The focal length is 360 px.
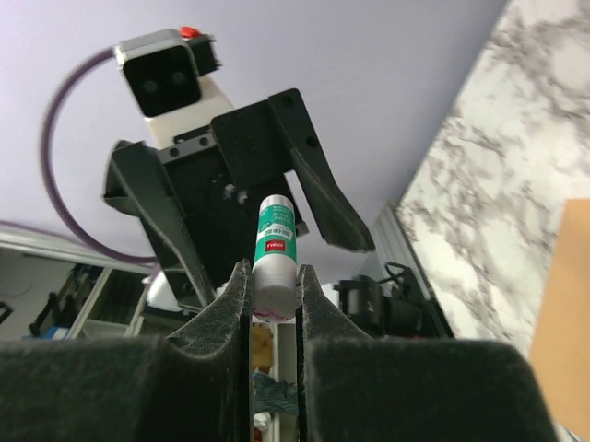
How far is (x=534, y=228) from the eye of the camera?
0.419 m

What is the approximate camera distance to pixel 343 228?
20.0 cm

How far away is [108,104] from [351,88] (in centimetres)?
43.9

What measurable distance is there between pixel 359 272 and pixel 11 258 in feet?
9.482

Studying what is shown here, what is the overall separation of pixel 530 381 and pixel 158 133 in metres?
0.244

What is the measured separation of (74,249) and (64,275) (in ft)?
7.213

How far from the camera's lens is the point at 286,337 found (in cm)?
283.0

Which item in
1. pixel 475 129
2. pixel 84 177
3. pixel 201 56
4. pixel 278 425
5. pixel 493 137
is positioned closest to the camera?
pixel 201 56

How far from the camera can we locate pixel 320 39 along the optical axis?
0.607 meters

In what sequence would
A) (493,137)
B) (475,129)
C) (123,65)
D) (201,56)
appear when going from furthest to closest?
(475,129) → (493,137) → (201,56) → (123,65)

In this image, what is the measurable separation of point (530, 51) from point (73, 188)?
32.82 inches

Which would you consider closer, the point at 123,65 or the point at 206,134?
the point at 123,65

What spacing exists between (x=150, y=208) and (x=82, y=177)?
0.643 meters

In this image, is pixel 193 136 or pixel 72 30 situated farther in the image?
pixel 72 30

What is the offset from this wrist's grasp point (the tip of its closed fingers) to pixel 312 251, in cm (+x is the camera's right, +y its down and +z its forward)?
(4.1, 5.0, 74.7)

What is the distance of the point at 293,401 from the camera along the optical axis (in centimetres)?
211.5

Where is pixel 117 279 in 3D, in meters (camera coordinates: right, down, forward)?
(-1.313, 0.408, 2.616)

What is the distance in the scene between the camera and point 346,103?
674 mm

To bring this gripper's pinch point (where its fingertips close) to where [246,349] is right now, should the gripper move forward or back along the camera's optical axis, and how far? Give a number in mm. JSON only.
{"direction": "back", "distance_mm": 77}

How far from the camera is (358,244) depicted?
0.193 m

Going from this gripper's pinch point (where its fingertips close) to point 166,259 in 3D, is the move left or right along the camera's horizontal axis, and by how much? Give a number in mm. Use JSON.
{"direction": "left", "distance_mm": 74}

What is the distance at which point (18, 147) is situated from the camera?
0.689 m

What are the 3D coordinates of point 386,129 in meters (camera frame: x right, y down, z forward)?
(0.174, -0.185, 0.706)

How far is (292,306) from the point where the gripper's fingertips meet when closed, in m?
0.019

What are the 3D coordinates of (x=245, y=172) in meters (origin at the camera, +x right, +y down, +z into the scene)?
(-0.034, -0.033, 0.234)

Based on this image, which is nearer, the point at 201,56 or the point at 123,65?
the point at 123,65

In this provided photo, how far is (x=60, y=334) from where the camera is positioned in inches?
86.32
